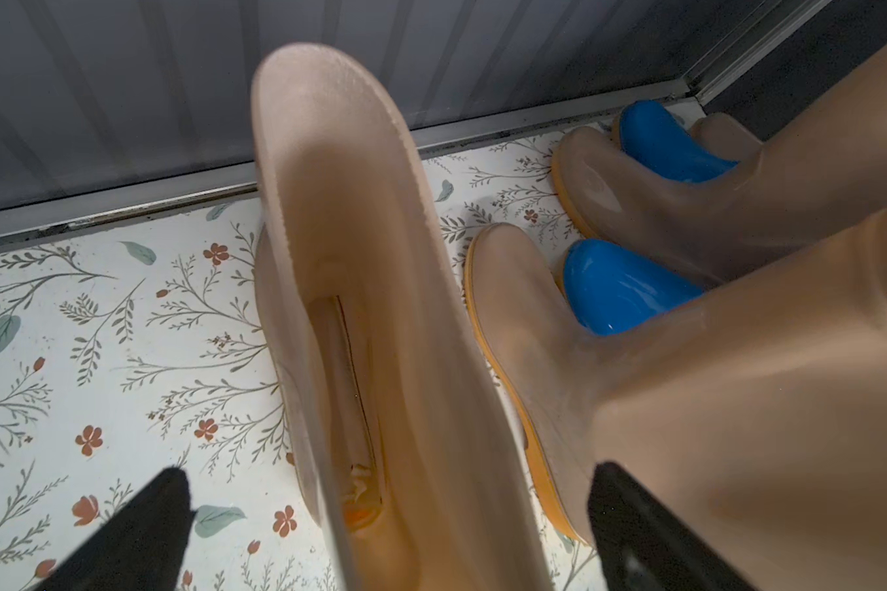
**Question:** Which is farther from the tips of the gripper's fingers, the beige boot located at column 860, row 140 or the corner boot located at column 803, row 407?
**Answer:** beige boot

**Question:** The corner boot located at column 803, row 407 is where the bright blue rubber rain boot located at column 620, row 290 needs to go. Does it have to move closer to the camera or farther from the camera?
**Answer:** closer

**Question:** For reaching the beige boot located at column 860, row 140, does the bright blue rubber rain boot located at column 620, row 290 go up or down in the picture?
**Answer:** up

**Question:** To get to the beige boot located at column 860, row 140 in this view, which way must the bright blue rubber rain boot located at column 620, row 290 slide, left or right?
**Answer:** right

